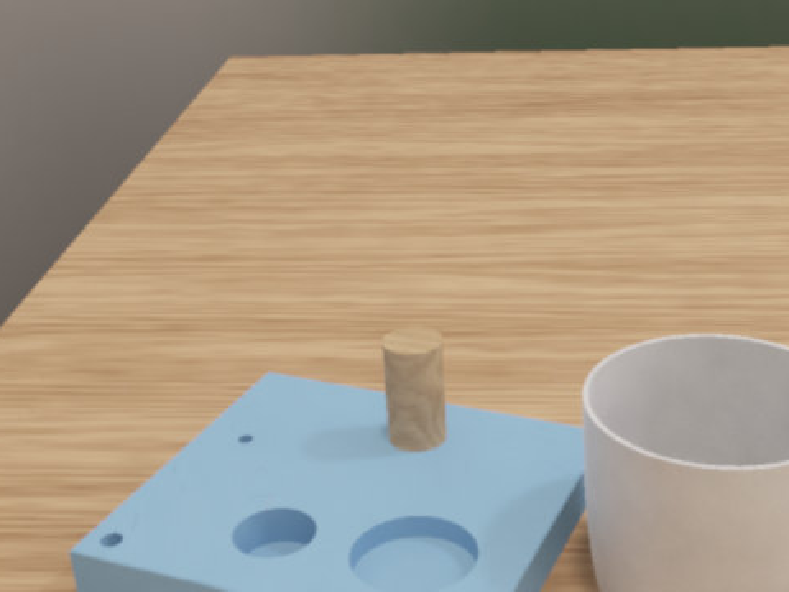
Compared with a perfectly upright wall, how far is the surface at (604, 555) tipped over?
7°
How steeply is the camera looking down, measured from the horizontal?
25°
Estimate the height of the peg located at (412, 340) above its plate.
4 cm
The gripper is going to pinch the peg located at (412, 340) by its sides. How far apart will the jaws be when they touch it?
2 cm
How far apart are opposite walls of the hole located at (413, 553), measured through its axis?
4 cm
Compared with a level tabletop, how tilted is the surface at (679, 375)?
89°
